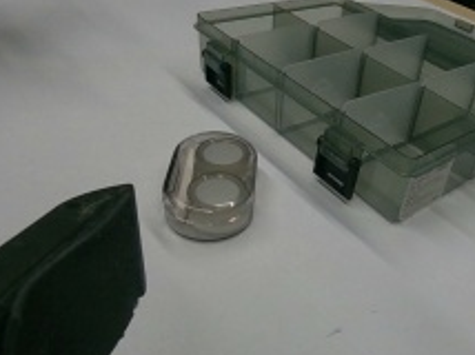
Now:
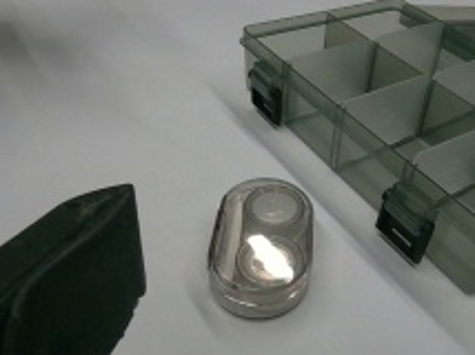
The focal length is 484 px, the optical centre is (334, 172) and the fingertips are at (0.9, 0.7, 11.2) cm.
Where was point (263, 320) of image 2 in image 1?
[212, 242]
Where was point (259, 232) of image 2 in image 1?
[208, 171]
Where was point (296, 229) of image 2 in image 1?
[241, 169]
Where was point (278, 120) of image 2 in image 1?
[229, 94]
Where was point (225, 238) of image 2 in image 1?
[178, 176]
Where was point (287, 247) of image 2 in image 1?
[233, 182]
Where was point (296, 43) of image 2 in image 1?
[246, 29]
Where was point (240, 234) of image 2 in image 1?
[192, 172]
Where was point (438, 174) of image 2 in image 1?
[367, 126]
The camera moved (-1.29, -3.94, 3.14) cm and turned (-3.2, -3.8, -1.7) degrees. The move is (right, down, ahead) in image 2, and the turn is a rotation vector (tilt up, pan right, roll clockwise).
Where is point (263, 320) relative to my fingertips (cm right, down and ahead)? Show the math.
In image 1: (212, 242)
Lens distortion: small
Corrected for the turn = (212, 242) rotated by (3.2, 3.8, 1.7) degrees = (245, 211)
Disparity in y = 211 - 320 = -109 px
Pixels from centre = 211 - 172 = 39 px
Depth = (focal length * move down - pixels from centre * move ahead) / disparity = (484 * (-3.94) - 39 * 3.14) / (-109) = (-1906.96 - 122.46) / (-109) = -2029.42 / (-109) = 18.6 cm
Right of the camera = (x - centre x) * depth / focal length = (263 - 334) * 18.6 / 484 = -2.7 cm
Down from the camera = (y - centre y) * depth / focal length = (320 - 172) * 18.6 / 484 = 5.7 cm
From the fingertips = (right, down, depth) - fingertips = (-2.7, 5.7, 18.6) - (0.9, 0.7, 11.2) = (-3.6, 5.0, 7.4) cm
Between the fingers? no
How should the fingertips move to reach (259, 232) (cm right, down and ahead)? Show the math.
In image 1: (208, 171)
Lens distortion: small
Corrected for the turn = (208, 171) rotated by (3.2, 3.8, 1.7) degrees = (242, 141)
Disparity in y = 141 - 232 = -91 px
Pixels from centre = 141 - 172 = -31 px
Depth = (focal length * move down - pixels from centre * move ahead) / disparity = (484 * (-3.94) - (-31) * 3.14) / (-91) = (-1906.96 - (-97.34)) / (-91) = -1809.62 / (-91) = 19.9 cm
Right of the camera = (x - centre x) * depth / focal length = (259 - 334) * 19.9 / 484 = -3.1 cm
Down from the camera = (y - centre y) * depth / focal length = (232 - 172) * 19.9 / 484 = 2.5 cm
From the fingertips = (right, down, depth) - fingertips = (-3.1, 2.5, 19.9) - (0.9, 0.7, 11.2) = (-4.0, 1.8, 8.7) cm
Between the fingers? no
